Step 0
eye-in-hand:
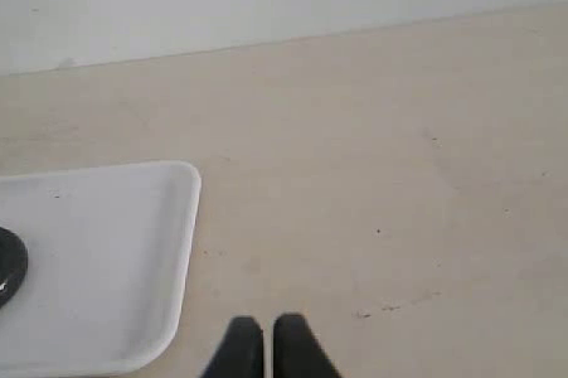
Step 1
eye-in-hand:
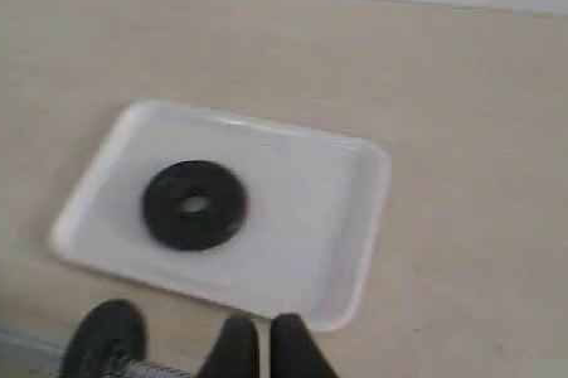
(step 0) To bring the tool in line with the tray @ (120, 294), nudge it left.
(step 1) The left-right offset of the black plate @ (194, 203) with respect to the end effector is 6.1 centimeters to the left.
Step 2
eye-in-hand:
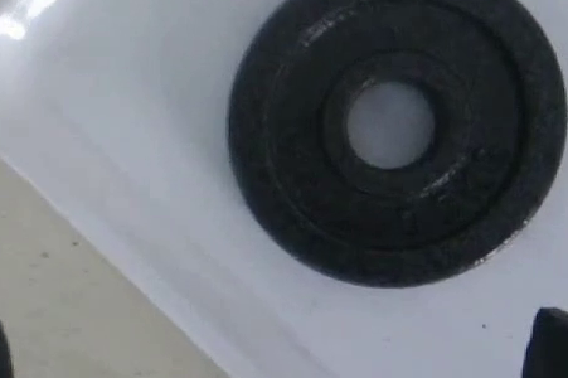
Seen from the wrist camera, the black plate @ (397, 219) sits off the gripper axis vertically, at 0.6 centimeters up.
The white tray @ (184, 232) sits 7.7 centimeters from the gripper's fingertips.
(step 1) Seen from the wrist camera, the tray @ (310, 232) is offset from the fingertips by 3.8 centimeters to the right.
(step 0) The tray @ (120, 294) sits 37.8 centimeters from the camera.
